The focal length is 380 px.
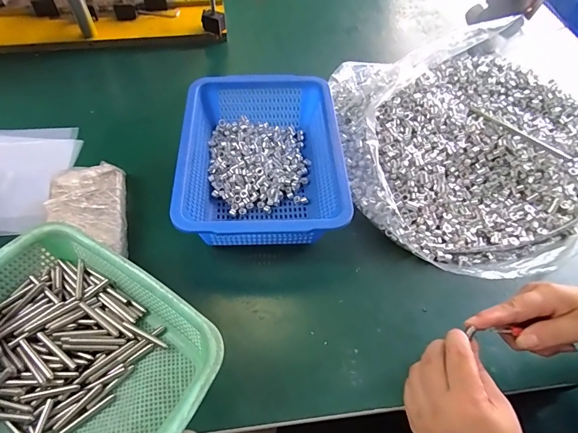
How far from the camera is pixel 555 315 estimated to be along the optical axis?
0.375 m

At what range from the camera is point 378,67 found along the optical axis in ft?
2.534

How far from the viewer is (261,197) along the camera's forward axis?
0.609 meters

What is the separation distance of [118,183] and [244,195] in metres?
0.199

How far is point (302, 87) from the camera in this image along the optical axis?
2.158 ft

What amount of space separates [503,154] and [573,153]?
0.119m

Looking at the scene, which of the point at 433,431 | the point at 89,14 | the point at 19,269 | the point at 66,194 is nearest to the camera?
the point at 433,431

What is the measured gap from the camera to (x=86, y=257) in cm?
47.2

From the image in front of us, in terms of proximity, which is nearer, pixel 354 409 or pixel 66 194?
pixel 354 409

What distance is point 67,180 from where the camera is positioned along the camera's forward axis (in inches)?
22.70

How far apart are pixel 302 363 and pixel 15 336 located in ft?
1.101

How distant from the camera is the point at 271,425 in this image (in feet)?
1.440

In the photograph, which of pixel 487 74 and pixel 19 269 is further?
pixel 487 74

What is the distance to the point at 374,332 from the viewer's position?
0.504 m

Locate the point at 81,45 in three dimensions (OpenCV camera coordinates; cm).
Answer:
(-47.5, -39.3, 84.3)

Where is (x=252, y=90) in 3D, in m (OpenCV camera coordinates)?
(-0.063, -0.218, 0.653)

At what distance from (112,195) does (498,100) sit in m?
0.667

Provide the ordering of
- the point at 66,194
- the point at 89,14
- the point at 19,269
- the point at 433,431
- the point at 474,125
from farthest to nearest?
the point at 89,14, the point at 474,125, the point at 66,194, the point at 19,269, the point at 433,431

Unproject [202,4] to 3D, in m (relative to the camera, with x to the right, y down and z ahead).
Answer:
(-0.211, -0.518, 0.914)

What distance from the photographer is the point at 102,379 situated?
40.4cm

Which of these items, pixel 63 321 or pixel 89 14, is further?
pixel 89 14

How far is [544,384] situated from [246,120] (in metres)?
0.577

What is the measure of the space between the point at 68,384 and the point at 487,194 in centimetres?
63.2
